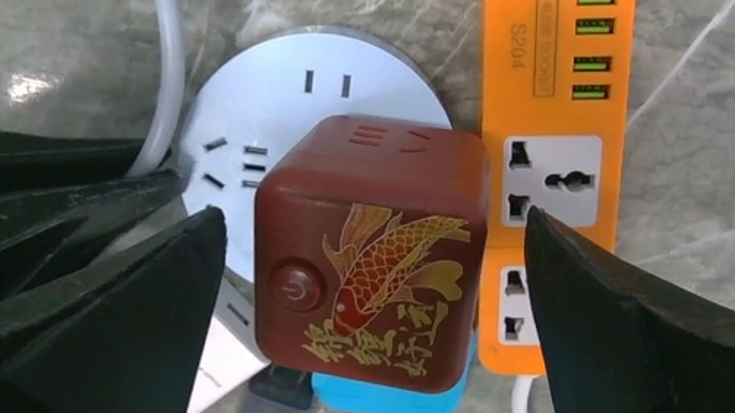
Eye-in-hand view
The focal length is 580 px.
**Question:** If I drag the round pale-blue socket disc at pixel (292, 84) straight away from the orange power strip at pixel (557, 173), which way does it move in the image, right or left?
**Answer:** left

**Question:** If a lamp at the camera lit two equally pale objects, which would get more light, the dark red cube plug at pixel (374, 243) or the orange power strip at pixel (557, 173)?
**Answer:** the dark red cube plug

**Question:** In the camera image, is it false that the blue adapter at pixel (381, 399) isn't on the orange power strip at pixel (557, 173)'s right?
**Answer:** no

